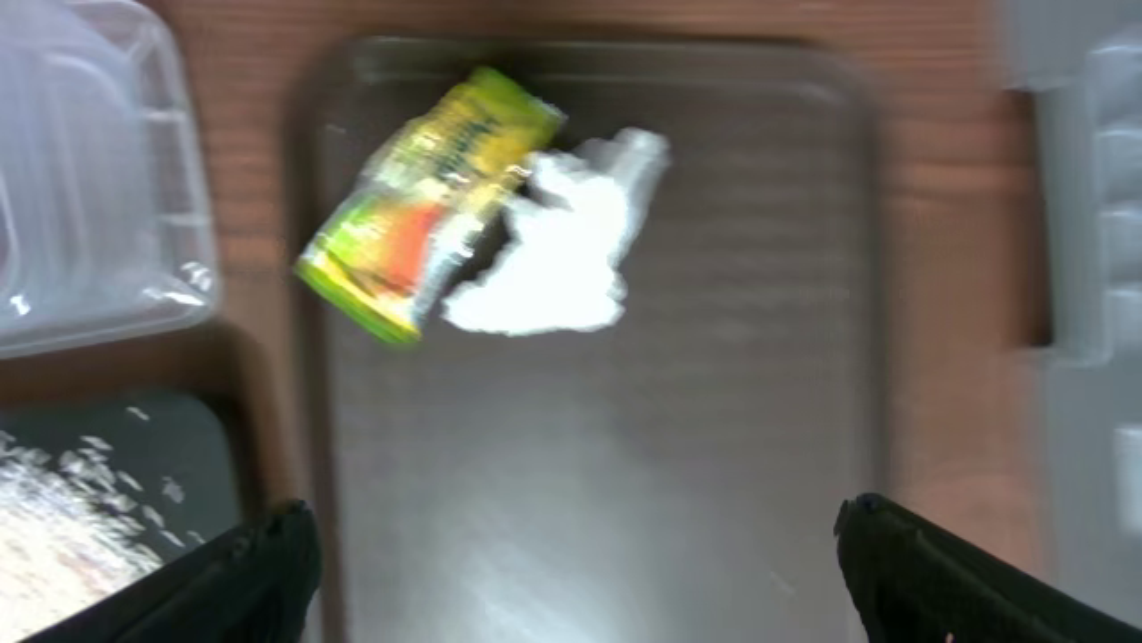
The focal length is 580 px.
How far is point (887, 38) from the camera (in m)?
0.31
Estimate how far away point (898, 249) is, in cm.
31.2
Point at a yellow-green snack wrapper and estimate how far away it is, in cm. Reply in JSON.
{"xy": [389, 247], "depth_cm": 25.1}
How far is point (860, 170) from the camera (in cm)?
30.7
